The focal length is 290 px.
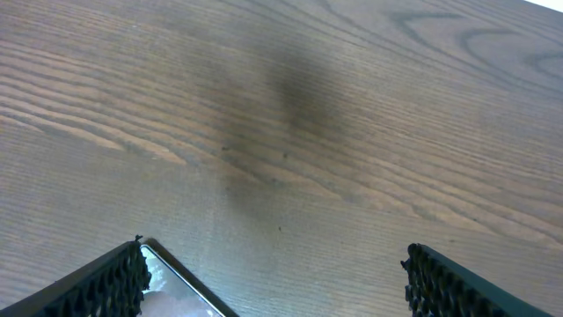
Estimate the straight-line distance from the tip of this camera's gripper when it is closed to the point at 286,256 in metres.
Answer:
0.187

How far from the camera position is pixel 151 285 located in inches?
9.71

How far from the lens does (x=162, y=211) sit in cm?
26.4

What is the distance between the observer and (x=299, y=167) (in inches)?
11.68

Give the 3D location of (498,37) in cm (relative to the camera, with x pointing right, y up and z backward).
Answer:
(29.8, 16.9, -39.3)

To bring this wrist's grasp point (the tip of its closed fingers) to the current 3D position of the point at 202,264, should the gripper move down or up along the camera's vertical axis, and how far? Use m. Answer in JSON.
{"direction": "down", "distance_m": 0.062}

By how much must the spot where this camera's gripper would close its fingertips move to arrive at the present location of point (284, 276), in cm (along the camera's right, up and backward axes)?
(0.2, -7.7, -17.2)

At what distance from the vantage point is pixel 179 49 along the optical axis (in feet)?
1.009

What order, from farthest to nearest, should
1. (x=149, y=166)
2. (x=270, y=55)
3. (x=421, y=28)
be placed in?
(x=421, y=28) → (x=270, y=55) → (x=149, y=166)

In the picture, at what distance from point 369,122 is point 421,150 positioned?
69mm

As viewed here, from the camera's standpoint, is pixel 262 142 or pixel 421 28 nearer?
pixel 262 142

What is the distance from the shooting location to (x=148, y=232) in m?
0.257

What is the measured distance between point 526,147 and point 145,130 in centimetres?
44.5

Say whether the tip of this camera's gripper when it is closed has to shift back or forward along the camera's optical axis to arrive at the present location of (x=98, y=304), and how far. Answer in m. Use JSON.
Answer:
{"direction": "back", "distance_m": 0.021}

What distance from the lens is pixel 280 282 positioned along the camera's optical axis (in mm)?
265

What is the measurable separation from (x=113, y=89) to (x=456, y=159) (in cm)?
38.3

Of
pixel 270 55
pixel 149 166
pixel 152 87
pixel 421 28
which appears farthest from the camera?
pixel 421 28

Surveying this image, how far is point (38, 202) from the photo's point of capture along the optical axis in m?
0.248

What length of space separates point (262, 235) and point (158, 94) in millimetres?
177

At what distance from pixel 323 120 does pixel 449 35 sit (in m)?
0.226

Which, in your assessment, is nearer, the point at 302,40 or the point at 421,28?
the point at 302,40

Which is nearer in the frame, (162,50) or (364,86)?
(162,50)

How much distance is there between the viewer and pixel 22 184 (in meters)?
0.250

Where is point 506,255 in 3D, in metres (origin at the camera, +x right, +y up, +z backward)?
(0.244, -0.106, -0.311)

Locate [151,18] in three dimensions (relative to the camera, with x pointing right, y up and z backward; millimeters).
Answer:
(-146, 155, -312)

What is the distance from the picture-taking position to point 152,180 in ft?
0.882

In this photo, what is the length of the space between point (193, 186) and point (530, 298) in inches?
14.64
